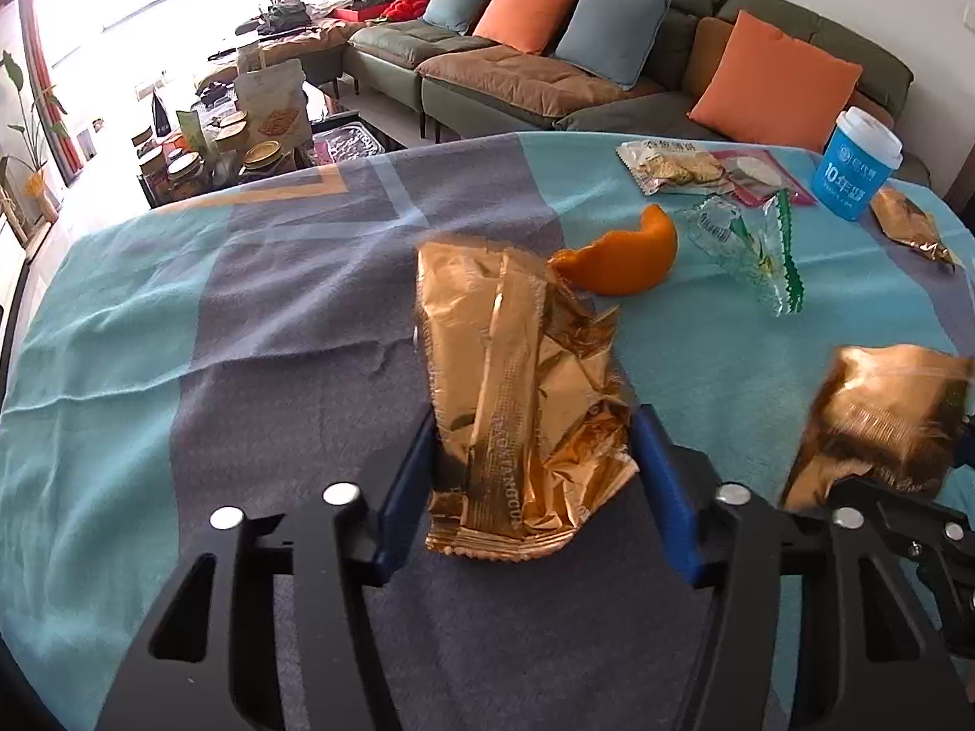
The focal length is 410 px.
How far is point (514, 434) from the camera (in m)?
0.098
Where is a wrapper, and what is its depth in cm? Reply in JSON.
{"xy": [530, 407], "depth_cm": 10.1}
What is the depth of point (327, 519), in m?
0.063
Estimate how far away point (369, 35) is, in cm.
147.7
